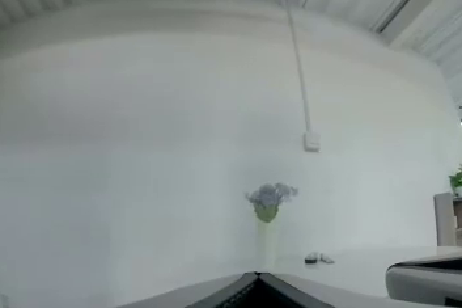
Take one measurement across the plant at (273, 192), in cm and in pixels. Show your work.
True span ≈ 14.0 cm
Edges: (255, 211), (283, 183)
Span in the image = √((283 - 255)² + (211 - 183)²) = 40 px
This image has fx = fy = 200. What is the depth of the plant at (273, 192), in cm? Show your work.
Distance from the camera = focal length × true span / span in the image = 200 × 14.0 / 40 = 70.0 cm
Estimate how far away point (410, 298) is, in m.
0.10
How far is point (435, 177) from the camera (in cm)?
123.1
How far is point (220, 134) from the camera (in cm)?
96.3
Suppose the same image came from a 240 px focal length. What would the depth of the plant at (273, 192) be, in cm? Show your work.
Distance from the camera = focal length × true span / span in the image = 240 × 14.0 / 40 = 84.0 cm
